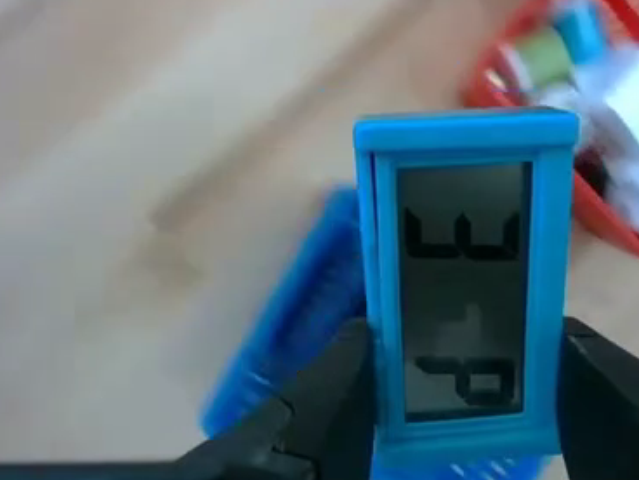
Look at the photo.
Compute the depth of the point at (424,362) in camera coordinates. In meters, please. Depth: 0.098 m.
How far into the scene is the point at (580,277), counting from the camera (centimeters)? About 32.0 cm from the camera.
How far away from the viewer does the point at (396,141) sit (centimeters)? That's 8.7 cm.
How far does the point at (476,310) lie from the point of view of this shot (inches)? Estimated at 3.7 in.
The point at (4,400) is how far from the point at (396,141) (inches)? That's roughly 9.6 in.
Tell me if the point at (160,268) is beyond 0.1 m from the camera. Yes.
